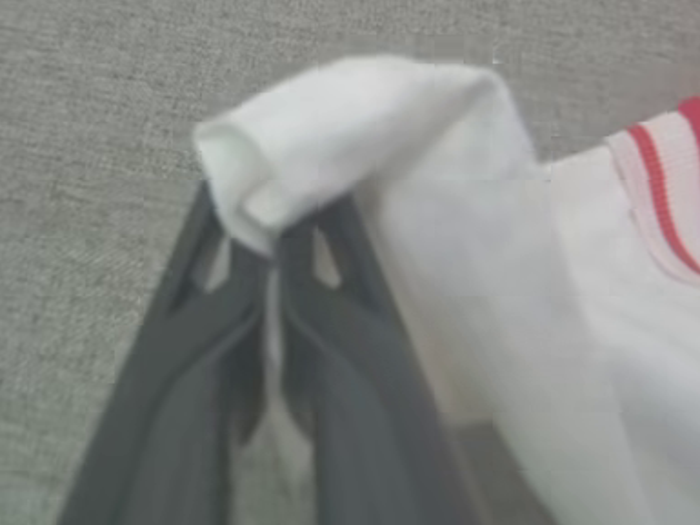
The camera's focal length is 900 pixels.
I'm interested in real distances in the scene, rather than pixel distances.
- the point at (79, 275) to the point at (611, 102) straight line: 11.6 cm.
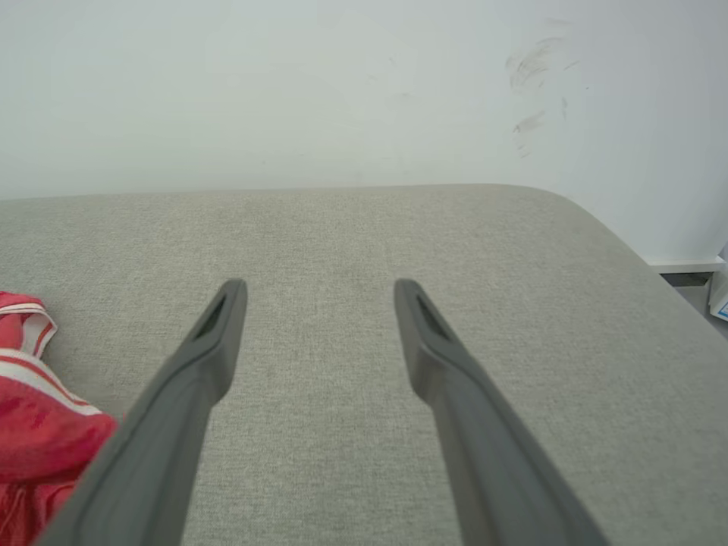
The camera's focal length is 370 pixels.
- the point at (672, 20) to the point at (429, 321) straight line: 72.7 cm.
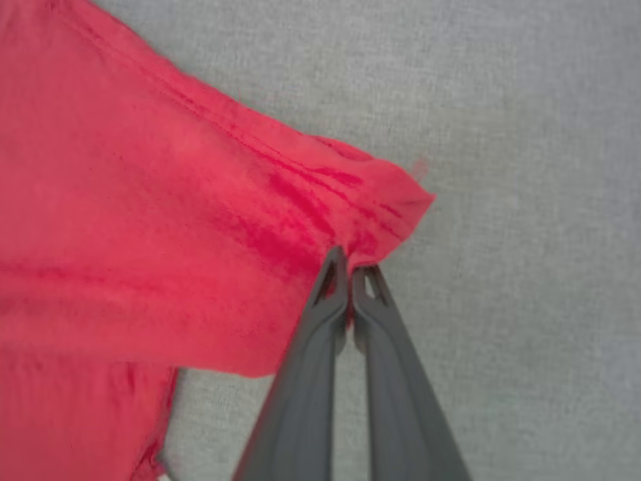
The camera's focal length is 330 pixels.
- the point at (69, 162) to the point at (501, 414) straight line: 25.1 cm.
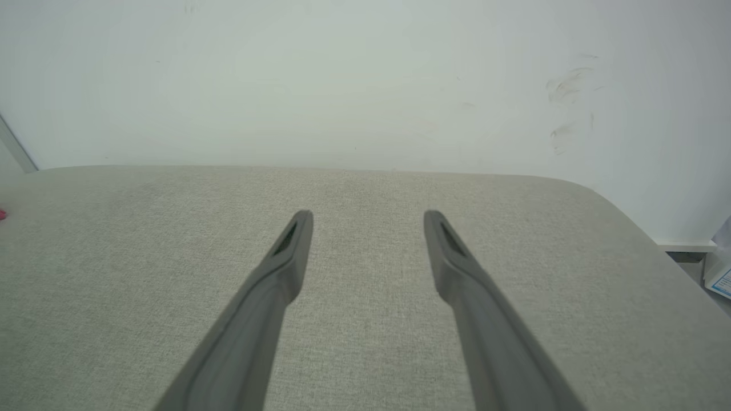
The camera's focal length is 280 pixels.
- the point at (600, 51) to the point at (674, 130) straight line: 25.1 cm.
